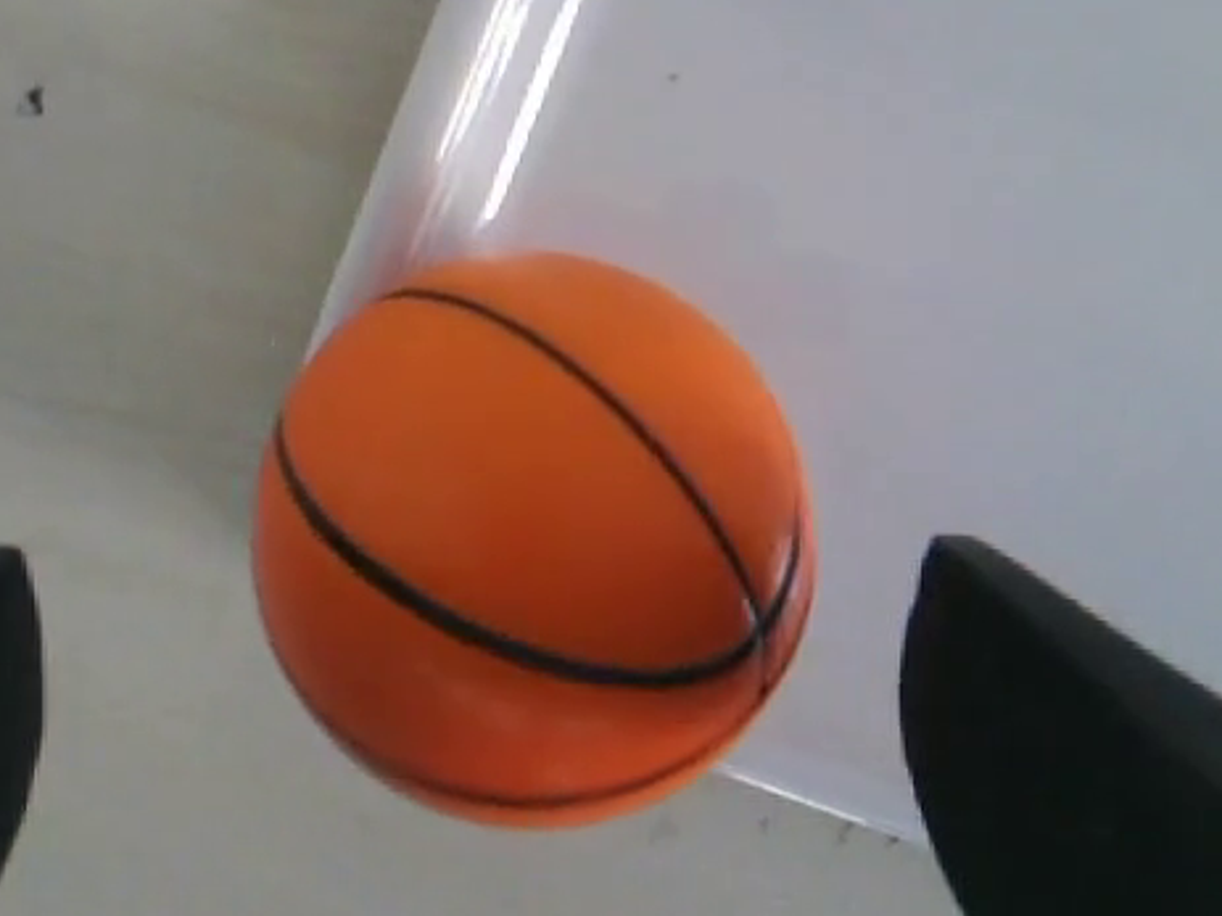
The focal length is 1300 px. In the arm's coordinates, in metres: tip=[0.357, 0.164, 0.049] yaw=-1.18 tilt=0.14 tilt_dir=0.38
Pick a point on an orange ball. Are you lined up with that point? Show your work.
Orange ball: at (534, 555)
Spot straight below the gripper: (476, 638)
Gap right in the image ≈ 0.005 m
Gap up in the image ≈ 0.009 m
Image right, in the arm's axes = (cos(yaw), sin(yaw)) = (cos(-1.18), sin(-1.18)) = (0.381, -0.925)
Image up, in the arm's axes = (-sin(yaw), cos(yaw)) = (0.925, 0.381)
Move = gap right × image right + gap up × image up = 0.005 × (0.381, -0.925) + 0.009 × (0.925, 0.381) = (0.010, -0.001) m
Target = tip + move = (0.357, 0.164) + (0.010, -0.001) = (0.367, 0.163) m
Length of the move = √(0.010² + (-0.001)²) = 0.010 m
Lined up (within 0.02 m)? 0.010 < 0.02, so yes
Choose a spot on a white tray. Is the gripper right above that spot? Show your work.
White tray: at (903, 35)
Spot straight below the gripper: (476, 638)
Gap right in the image ≈ 0.052 m
Gap up in the image ≈ 0.054 m
Image right, in the arm's axes = (cos(yaw), sin(yaw)) = (cos(-1.18), sin(-1.18)) = (0.381, -0.925)
Image up, in the arm's axes = (-sin(yaw), cos(yaw)) = (0.925, 0.381)
Move = gap right × image right + gap up × image up = 0.052 × (0.381, -0.925) + 0.054 × (0.925, 0.381) = (0.070, -0.028) m
Target = tip + move = (0.357, 0.164) + (0.070, -0.028) = (0.427, 0.136) m
Length of the move = √(0.070² + (-0.028)²) = 0.075 m
Lined up (within 0.02 m)? 0.075 ≥ 0.02, so no
